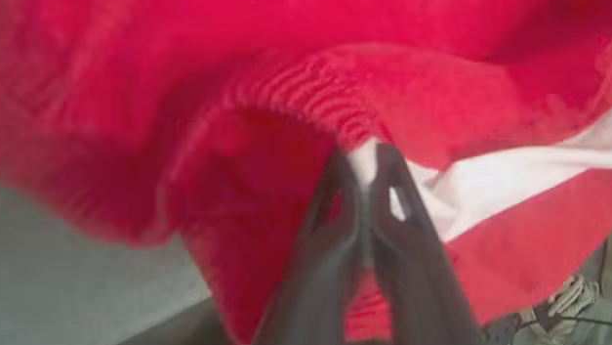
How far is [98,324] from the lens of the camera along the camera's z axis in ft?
0.61

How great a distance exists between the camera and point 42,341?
0.577 ft

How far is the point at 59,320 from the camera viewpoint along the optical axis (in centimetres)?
17.6

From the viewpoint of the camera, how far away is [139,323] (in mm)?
196
